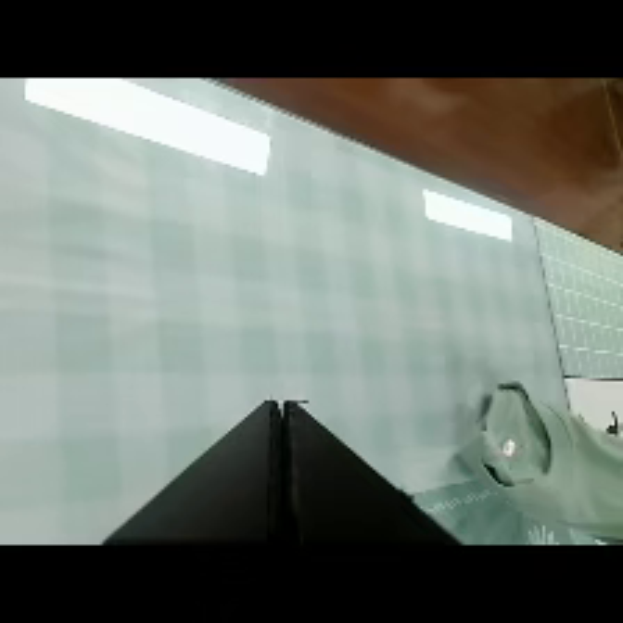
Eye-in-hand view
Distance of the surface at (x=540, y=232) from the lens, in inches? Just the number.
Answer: 41.2
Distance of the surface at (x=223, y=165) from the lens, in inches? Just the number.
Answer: 21.9
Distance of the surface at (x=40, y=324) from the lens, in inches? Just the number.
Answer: 16.0
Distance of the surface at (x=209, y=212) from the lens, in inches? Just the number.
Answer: 21.0
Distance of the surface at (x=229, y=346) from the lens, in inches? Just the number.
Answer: 20.3
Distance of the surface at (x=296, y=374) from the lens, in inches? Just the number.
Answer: 22.2
